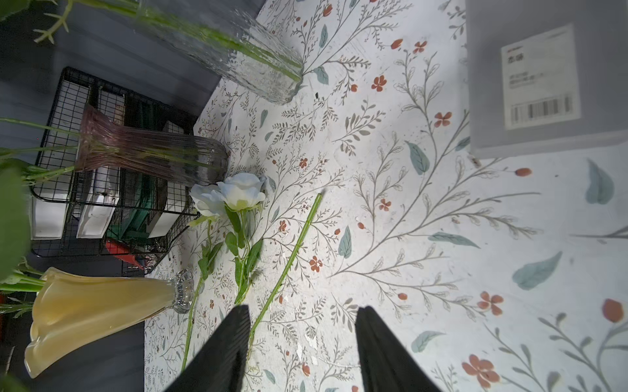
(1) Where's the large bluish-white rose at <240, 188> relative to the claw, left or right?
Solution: Left.
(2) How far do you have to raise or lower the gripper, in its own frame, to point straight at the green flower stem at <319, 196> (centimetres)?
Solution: Down by 3.5 cm.
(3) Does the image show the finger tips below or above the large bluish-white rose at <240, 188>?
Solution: Below.
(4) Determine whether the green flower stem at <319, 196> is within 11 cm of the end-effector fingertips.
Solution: Nope.
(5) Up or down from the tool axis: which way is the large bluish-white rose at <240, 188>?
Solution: Down.
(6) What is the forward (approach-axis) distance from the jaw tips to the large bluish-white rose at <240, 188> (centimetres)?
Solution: 22.9 cm.
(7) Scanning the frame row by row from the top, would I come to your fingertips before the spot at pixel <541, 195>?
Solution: Nope.
